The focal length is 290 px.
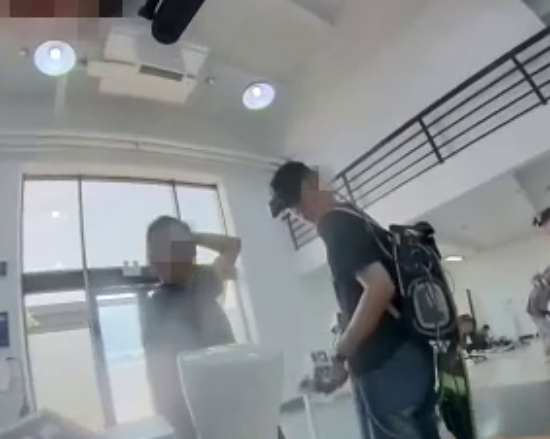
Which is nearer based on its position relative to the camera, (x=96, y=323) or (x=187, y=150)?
(x=96, y=323)

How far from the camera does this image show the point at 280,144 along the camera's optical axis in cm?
825.6

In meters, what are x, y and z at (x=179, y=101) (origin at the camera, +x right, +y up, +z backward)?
(-1.813, 2.435, -5.827)

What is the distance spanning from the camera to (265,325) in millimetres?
5944

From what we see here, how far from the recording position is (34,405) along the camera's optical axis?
2.902 m

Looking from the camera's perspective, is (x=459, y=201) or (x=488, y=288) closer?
(x=459, y=201)

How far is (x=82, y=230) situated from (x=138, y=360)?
9.027ft

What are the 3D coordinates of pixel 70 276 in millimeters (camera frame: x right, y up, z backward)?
(-3609, -835, -4381)

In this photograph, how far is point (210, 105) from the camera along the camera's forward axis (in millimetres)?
7166

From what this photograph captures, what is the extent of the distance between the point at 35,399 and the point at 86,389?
86.6 cm

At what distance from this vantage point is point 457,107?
188.38 inches

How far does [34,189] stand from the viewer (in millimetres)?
4709

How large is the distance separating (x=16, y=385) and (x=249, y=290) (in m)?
4.739

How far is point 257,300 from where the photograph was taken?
6157 mm

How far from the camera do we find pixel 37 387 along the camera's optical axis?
3.128 metres

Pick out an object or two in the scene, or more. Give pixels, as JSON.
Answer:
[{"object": "white spray bottle", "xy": [241, 424]}]

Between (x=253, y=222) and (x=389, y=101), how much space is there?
3876 mm
